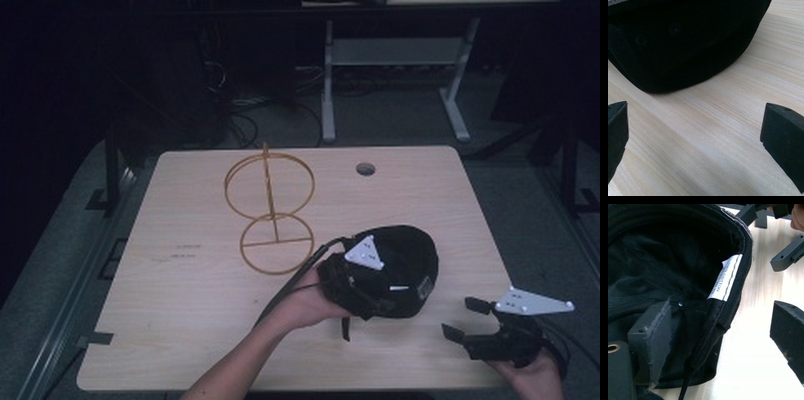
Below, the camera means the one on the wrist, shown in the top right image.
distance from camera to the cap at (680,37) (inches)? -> About 5.2 inches.
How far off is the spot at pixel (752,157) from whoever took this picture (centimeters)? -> About 13.1 centimeters.
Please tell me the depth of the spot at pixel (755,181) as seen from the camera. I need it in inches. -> About 4.8 inches.
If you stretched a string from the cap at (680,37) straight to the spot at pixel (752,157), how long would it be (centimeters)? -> About 10.2 centimeters.
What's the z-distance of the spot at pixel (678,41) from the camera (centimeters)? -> About 13.2 centimeters.
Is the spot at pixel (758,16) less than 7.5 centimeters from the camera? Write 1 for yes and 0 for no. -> 0
